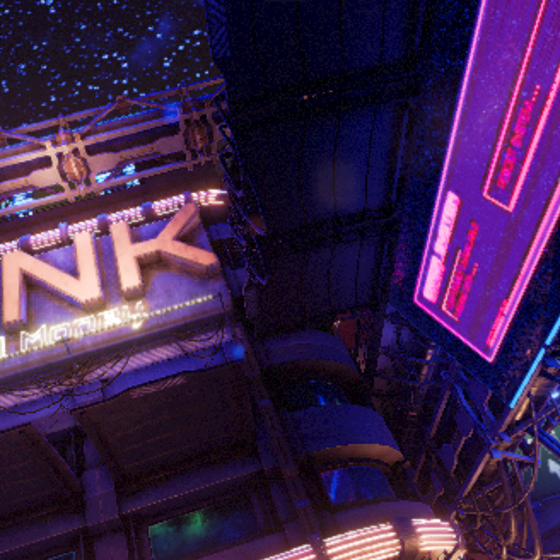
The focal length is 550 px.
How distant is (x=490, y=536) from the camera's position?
20.9 m

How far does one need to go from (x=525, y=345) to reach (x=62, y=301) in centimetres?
1392

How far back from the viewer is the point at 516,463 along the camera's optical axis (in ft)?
60.0

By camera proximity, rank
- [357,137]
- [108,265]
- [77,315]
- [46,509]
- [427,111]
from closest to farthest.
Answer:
[427,111] < [357,137] < [46,509] < [77,315] < [108,265]

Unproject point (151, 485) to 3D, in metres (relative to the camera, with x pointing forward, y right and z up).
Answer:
(15.28, -3.69, -5.73)

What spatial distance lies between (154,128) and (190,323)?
8.39 metres

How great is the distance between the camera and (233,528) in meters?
15.3

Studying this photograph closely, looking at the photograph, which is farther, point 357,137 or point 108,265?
point 108,265

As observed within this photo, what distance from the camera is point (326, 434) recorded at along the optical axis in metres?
16.4

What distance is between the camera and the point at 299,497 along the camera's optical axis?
49.2 ft

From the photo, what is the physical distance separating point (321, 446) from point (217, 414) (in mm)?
3436

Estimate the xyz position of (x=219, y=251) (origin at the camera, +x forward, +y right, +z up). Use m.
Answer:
(21.45, -2.51, 1.14)

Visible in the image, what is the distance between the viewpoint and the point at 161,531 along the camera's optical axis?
15.2m

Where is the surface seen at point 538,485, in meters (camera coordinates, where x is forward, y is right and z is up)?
(36.46, 15.37, -12.40)

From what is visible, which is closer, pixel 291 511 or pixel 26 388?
pixel 291 511

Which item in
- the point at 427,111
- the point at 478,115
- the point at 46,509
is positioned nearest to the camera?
the point at 478,115

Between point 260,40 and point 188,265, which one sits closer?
point 260,40

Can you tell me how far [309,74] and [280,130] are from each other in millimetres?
1388

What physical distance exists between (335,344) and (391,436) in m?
3.46

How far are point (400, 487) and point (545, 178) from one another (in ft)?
36.4

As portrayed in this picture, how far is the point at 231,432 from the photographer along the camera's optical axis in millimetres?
15336

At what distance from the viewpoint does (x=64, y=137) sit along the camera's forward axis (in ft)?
63.5

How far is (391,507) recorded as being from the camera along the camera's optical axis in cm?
1549
